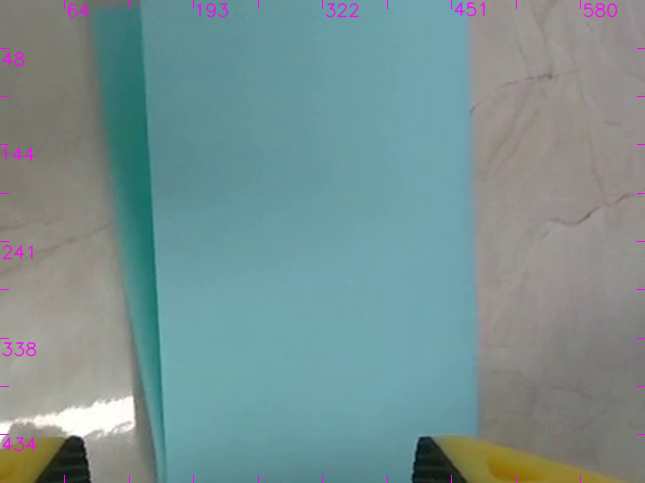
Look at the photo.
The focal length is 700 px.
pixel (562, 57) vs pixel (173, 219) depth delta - 0.076 meters
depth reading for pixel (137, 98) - 0.129 meters
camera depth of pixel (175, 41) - 0.129 meters
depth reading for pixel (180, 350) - 0.146 meters
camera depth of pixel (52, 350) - 0.129 meters
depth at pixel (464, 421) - 0.206 meters
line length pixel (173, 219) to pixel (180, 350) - 0.029 meters
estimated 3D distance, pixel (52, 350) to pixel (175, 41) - 0.063 meters
